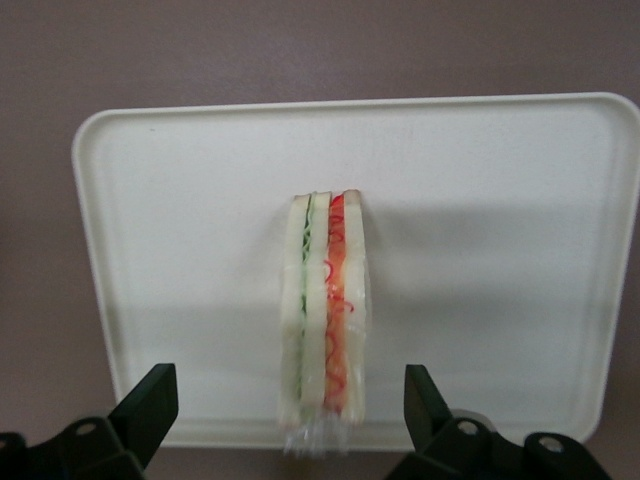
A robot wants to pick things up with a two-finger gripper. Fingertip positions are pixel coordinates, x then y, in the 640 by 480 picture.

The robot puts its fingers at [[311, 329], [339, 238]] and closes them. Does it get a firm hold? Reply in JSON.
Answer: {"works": false, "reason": "finger_hits_object"}

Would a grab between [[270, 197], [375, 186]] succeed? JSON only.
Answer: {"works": false, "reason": "misses"}

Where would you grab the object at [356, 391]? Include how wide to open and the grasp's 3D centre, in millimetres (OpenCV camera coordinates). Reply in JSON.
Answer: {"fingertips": [[266, 304], [384, 299]], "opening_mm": 68, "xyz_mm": [1, 33, 224]}

